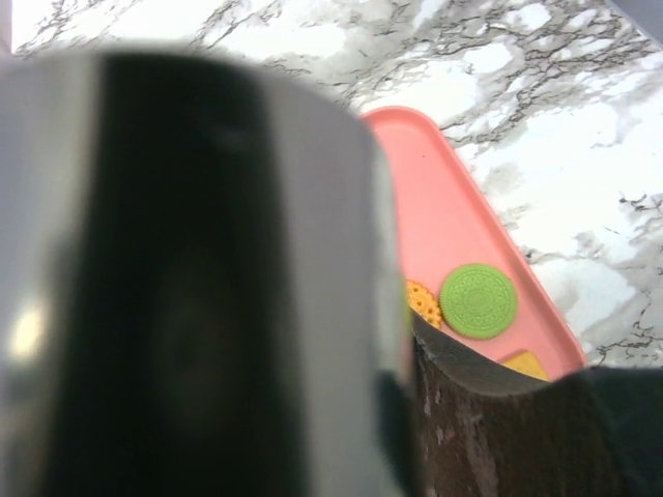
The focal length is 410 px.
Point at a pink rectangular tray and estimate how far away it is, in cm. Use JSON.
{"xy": [450, 228], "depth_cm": 25.6}
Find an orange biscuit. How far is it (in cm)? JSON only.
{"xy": [422, 300], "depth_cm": 23.9}
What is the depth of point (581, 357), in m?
0.22
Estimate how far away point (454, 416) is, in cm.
6.6
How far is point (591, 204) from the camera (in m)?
0.25
